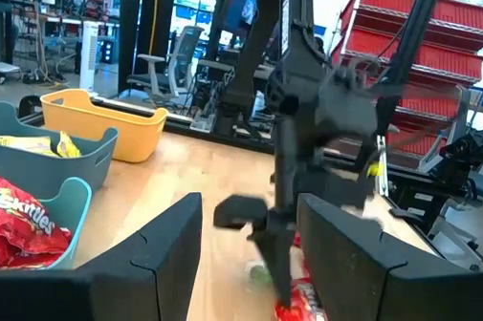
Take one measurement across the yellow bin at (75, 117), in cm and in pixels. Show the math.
Real size ≈ 19.3 cm
Edge pixels: (43, 111), (159, 138)
Size in pixels = sqrt((159 - 43)^2 + (138 - 111)^2) = 119 px
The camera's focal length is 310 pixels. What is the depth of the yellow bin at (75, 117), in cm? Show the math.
Depth = focal length * real size / size in pixels = 310 * 19.3 / 119 = 50.3 cm
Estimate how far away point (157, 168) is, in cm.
55.5
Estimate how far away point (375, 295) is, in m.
0.06
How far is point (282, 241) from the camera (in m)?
0.30
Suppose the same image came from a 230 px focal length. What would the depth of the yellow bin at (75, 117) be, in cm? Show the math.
Depth = focal length * real size / size in pixels = 230 * 19.3 / 119 = 37.3 cm
